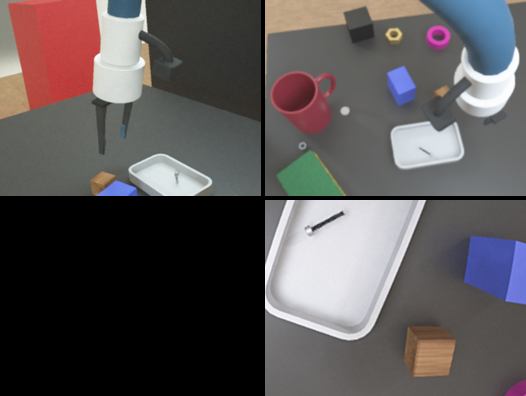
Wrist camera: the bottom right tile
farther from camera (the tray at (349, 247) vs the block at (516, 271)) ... tray
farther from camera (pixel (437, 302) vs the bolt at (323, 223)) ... pixel (437, 302)
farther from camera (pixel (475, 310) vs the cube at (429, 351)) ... pixel (475, 310)
